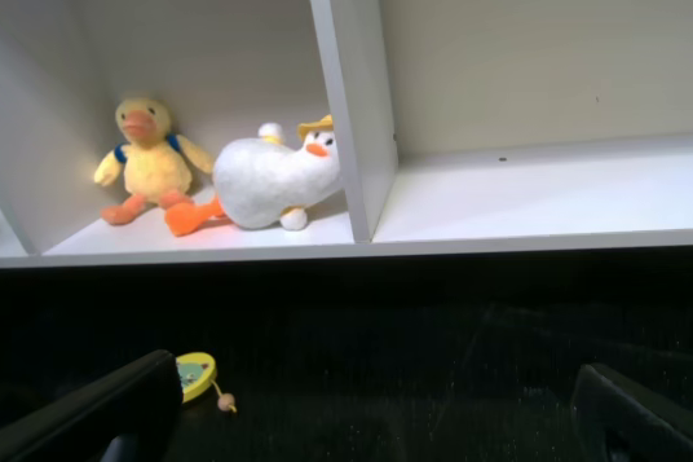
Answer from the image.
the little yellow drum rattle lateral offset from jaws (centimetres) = left 15
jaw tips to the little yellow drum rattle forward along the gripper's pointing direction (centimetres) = 18
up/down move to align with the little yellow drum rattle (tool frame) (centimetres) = down 18
